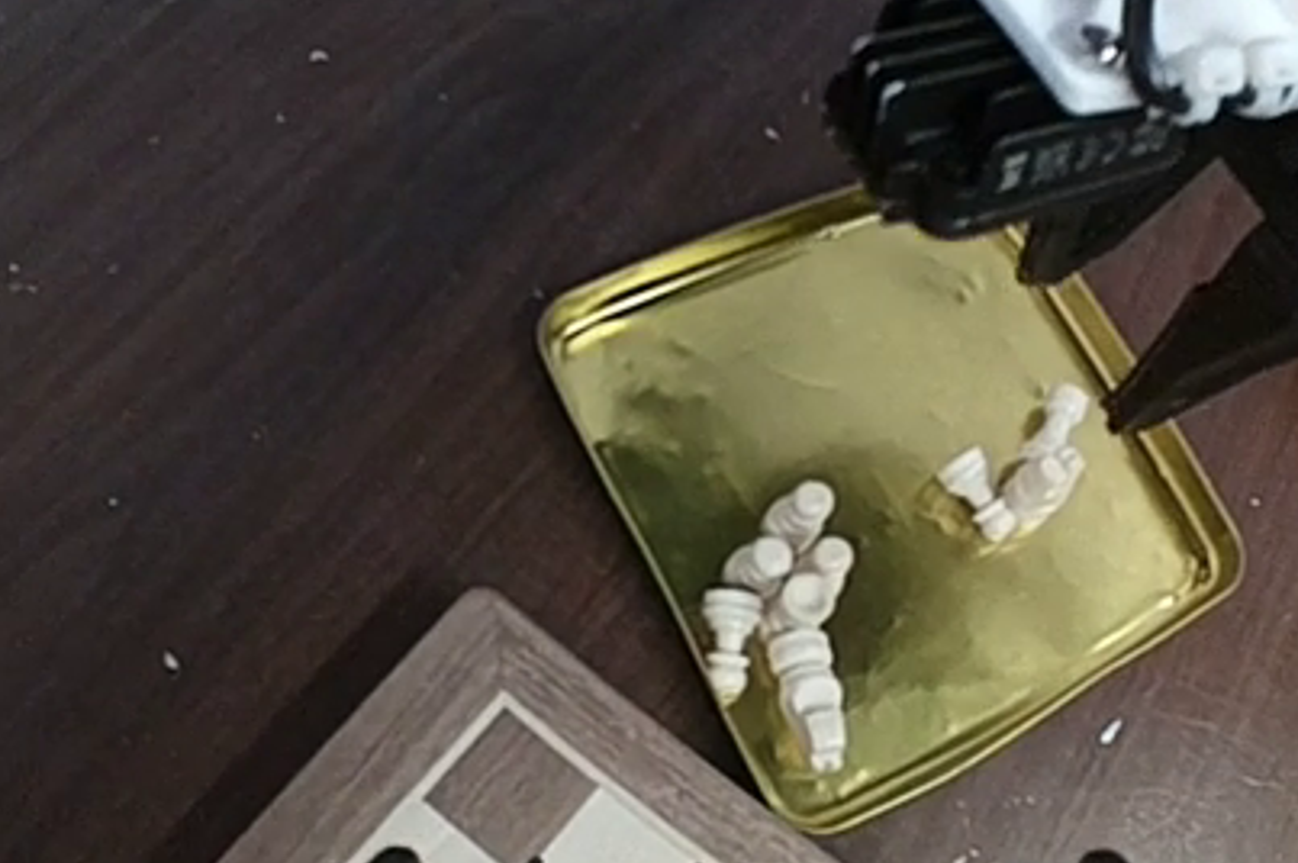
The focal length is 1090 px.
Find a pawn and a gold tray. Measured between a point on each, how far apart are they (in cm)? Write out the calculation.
Pawn: pixel (797, 520), depth ~ 29.7 cm
Gold tray: pixel (826, 342), depth ~ 34.6 cm
Offset in the image plane ~ 5.1 cm
Depth offset = 34.6 - 29.7 = 4.9 cm
Total distance = sqrt(offset in the image plane**2 + depth offset**2) = sqrt(5.1**2 + 4.9**2) = 7.1 cm
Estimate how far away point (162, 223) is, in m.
0.33
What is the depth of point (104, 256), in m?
0.33
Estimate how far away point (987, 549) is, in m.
0.32
